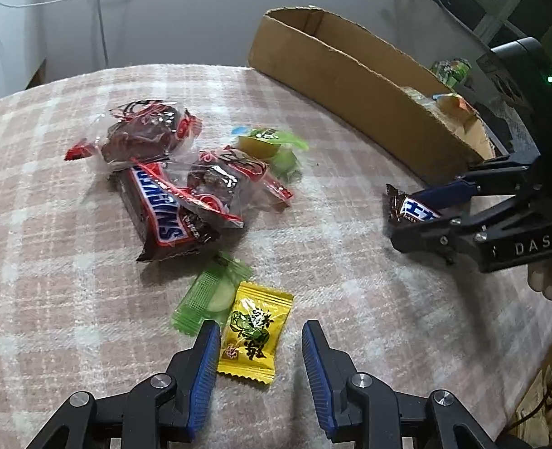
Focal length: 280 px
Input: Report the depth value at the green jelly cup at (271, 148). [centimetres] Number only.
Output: 16.5
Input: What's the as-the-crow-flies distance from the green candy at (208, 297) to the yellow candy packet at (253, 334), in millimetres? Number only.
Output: 28
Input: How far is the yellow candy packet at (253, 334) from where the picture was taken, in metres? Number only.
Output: 0.118
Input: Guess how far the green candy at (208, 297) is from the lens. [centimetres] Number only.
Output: 12.6
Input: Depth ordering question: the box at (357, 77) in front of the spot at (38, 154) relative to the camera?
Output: Nope
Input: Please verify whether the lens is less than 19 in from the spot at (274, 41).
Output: Yep
